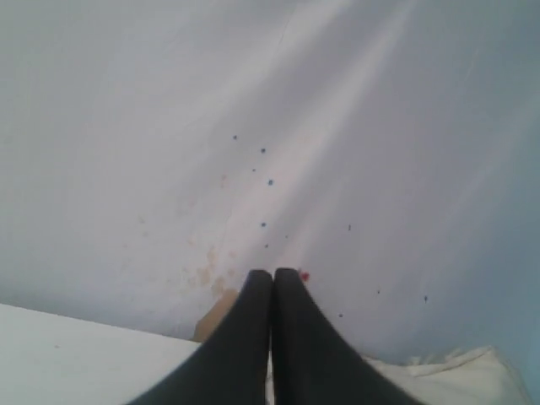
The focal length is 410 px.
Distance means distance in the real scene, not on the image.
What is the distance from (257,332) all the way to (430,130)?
0.76 meters

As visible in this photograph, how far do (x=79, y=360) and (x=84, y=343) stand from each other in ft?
0.17

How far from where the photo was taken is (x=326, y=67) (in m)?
0.75

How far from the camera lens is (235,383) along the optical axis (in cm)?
6.5

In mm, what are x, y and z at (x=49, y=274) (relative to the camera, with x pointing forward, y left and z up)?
(807, 422, -174)

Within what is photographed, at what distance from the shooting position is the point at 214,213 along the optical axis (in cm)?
79.5

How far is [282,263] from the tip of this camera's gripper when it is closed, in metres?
0.71

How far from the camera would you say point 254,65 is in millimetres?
748

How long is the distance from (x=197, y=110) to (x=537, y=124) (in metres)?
0.63

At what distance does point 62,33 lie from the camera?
0.73 meters

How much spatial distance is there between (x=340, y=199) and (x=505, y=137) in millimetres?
323

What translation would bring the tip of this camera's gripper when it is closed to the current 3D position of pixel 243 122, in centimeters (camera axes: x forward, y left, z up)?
(64.7, 4.8, 14.5)

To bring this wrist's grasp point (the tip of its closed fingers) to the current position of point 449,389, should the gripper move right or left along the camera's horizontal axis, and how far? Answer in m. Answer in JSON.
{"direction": "right", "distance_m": 0.265}

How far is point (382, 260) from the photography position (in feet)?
2.68

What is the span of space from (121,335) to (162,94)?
44.3 centimetres

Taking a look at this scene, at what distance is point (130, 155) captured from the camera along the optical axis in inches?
30.30

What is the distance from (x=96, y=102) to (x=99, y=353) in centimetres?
43.2

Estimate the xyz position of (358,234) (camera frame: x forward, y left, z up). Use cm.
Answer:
(80.8, -17.4, -9.9)

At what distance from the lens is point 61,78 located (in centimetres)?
74.0

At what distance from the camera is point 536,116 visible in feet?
2.52

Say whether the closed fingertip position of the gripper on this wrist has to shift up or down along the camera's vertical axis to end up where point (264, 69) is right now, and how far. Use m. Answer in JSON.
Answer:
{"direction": "up", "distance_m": 0.238}

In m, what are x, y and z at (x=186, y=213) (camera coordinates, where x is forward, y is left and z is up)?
(0.793, 0.158, -0.057)
